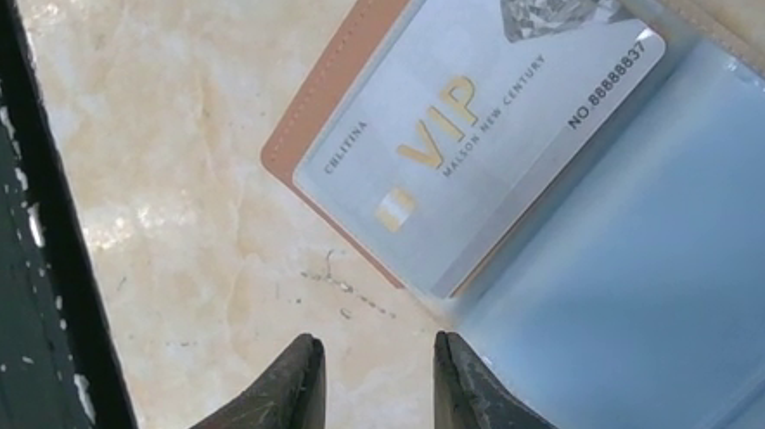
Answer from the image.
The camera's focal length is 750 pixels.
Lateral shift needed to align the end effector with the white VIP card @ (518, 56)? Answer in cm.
right by 3.3
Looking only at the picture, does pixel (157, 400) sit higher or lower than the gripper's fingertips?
lower
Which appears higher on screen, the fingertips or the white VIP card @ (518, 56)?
the white VIP card @ (518, 56)
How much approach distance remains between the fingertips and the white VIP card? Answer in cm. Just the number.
7.3
